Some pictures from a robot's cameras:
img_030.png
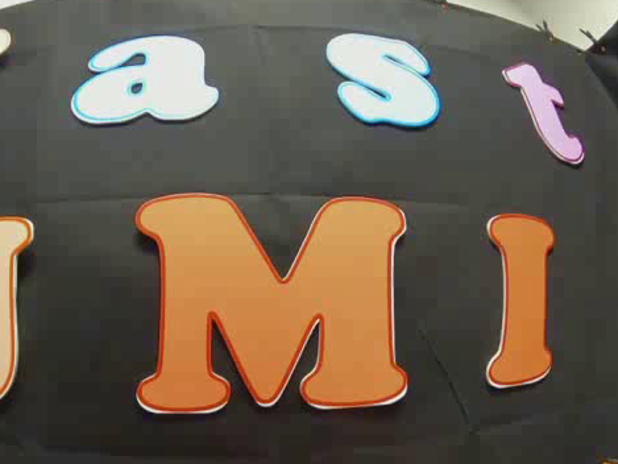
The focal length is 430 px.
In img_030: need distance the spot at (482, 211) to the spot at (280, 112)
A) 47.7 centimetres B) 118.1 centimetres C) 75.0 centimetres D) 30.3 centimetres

D

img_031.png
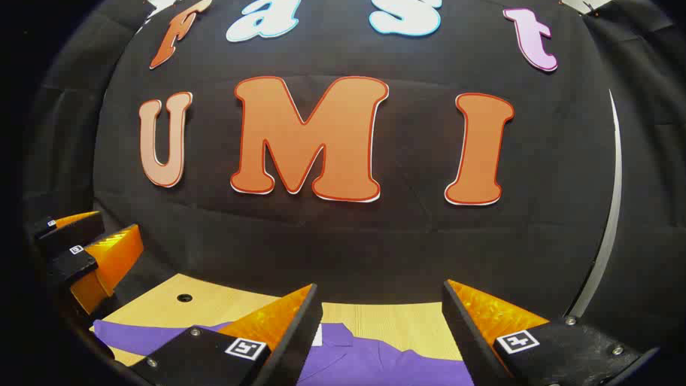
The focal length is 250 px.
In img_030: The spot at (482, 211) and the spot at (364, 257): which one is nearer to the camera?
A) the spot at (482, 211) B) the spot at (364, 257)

B

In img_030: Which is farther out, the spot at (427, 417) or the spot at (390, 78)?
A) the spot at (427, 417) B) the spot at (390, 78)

B

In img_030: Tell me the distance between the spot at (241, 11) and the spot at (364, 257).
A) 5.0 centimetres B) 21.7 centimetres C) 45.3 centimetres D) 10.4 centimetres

C

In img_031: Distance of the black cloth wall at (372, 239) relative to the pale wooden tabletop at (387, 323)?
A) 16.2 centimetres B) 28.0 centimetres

B

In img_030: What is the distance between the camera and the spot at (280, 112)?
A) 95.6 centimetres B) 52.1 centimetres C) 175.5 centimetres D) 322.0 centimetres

B

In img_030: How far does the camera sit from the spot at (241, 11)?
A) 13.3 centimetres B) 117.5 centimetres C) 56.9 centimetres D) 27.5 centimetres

C

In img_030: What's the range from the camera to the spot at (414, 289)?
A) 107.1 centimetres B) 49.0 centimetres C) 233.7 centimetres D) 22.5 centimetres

B

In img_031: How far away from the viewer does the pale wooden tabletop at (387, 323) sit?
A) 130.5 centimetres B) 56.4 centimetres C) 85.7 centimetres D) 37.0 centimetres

B

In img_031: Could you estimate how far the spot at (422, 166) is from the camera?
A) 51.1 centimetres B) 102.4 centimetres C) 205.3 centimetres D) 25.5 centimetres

A

